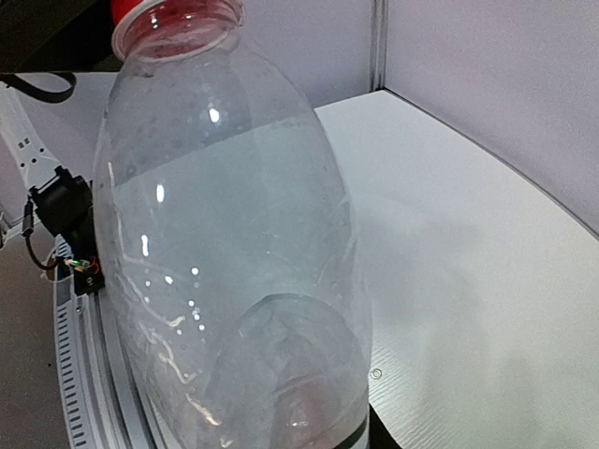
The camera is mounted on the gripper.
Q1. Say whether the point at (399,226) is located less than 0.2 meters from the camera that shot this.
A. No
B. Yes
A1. A. No

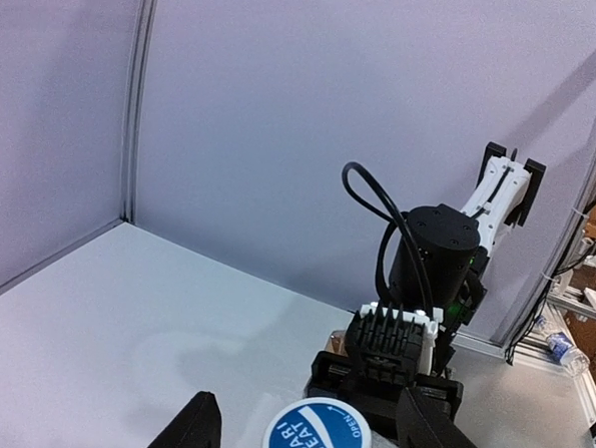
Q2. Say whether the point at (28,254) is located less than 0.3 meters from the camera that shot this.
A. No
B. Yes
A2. A. No

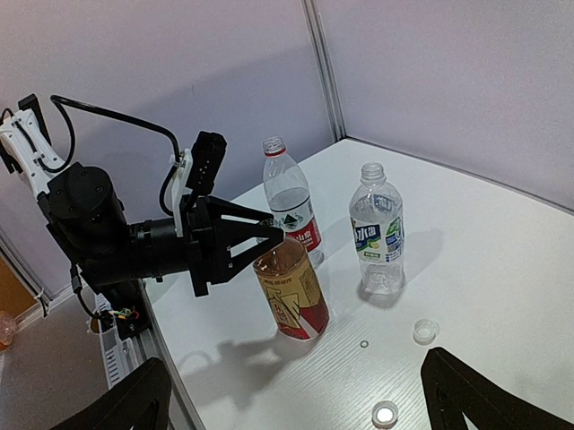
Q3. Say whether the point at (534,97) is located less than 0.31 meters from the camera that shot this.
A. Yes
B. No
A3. B. No

